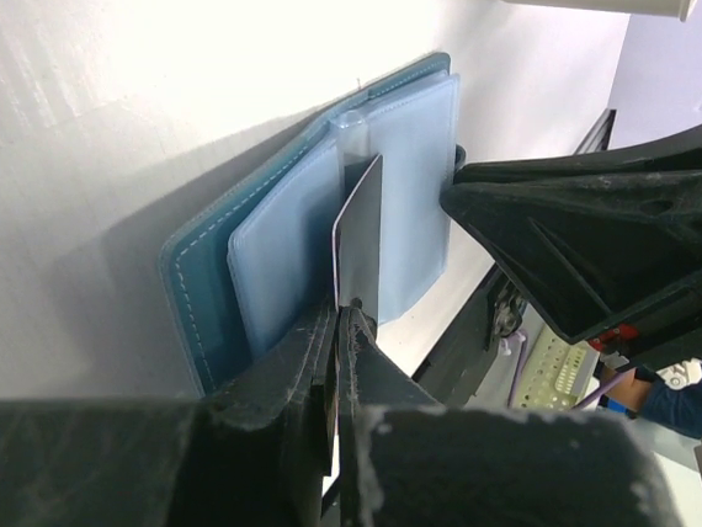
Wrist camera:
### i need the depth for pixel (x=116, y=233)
0.104 m

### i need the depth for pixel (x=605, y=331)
0.190 m

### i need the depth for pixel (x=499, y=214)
0.198 m

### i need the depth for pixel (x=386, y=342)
0.250 m

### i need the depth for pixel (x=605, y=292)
0.187 m

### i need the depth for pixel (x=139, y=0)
0.092 m

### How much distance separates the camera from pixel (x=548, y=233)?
0.190 m

